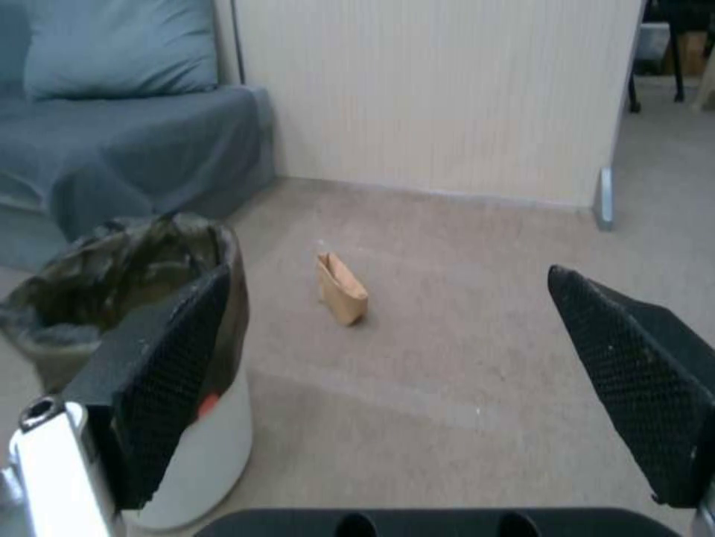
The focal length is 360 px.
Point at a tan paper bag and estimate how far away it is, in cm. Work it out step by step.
Pixel: (343, 293)
Edge pixels: (317, 262), (361, 316)
Size in pixels = √((361 - 317)² + (316 - 262)²) = 70 px
Physical size ≈ 16.8 cm
Distance = focal length × physical size / size in pixels = 360 × 16.8 / 70 = 86.4 cm
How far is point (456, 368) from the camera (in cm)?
73.5
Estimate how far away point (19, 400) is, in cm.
71.1
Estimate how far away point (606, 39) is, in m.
1.106
